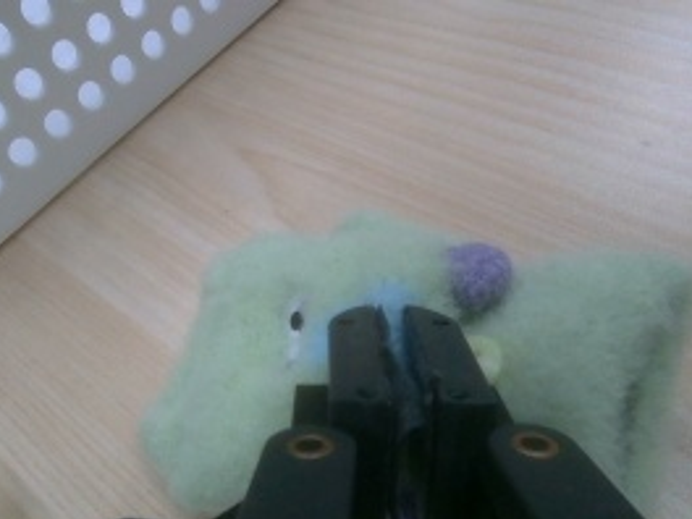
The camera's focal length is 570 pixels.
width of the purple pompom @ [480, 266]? approximately 1.4 cm
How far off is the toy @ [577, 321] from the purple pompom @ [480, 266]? approximately 2.4 cm
